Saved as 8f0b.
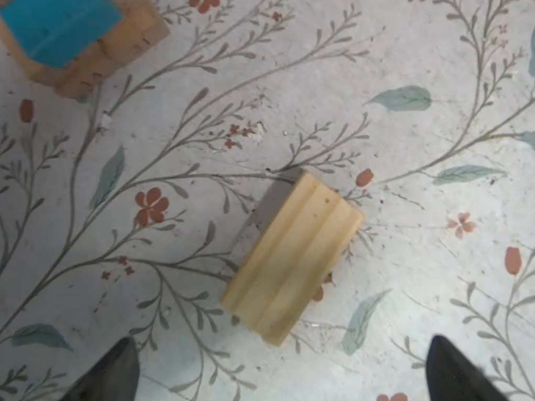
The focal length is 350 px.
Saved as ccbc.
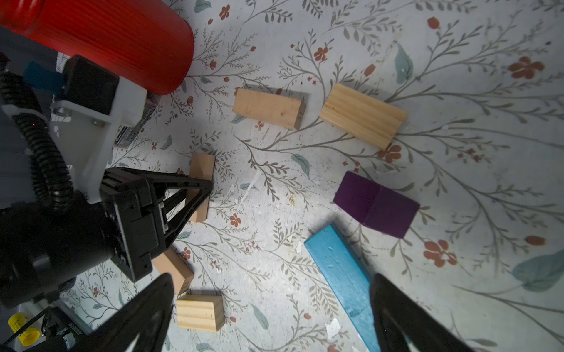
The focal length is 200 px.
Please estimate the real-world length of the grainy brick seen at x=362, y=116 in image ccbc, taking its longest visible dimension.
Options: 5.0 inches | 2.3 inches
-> 2.3 inches
